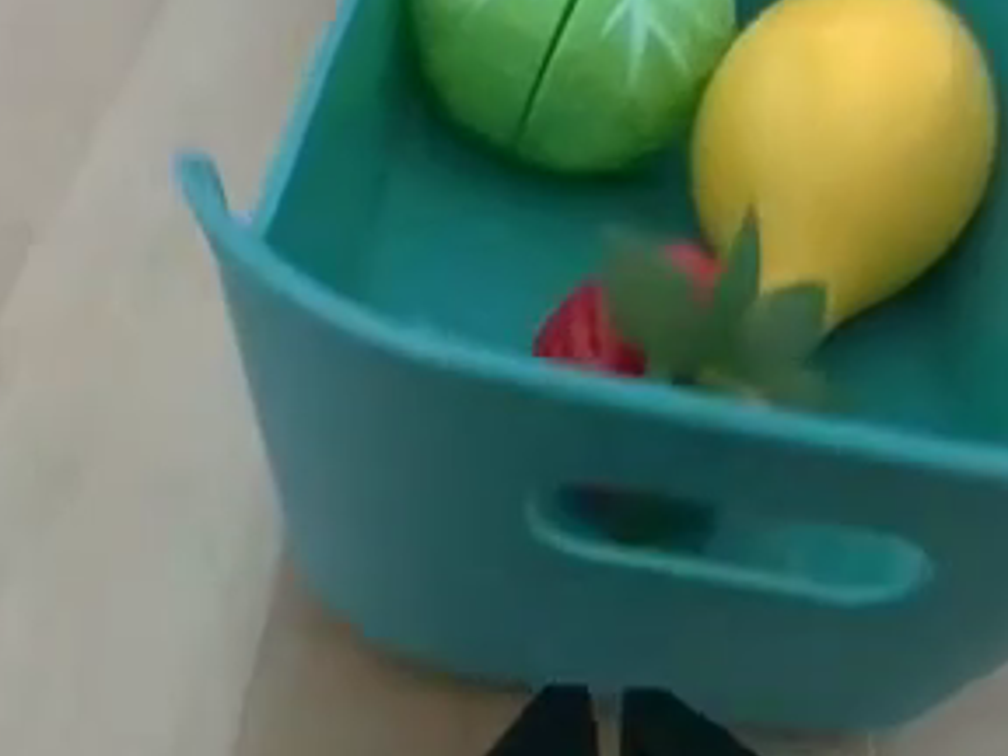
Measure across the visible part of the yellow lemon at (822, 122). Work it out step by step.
Actual size ≈ 4.2 cm
Endpoints: (727, 59), (968, 220)
Apparent size = √((968 − 727)² + (220 − 59)²) = 290 px
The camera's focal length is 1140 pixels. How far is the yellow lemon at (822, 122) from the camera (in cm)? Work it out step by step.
Depth = focal length × actual size ÷ apparent size = 1140 × 4.2 ÷ 290 = 16.5 cm
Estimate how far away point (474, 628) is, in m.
0.120
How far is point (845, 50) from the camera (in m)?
0.153
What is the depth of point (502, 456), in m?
0.093
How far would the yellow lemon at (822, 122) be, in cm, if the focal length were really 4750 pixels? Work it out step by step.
Depth = focal length × actual size ÷ apparent size = 4750 × 4.2 ÷ 290 = 68.8 cm
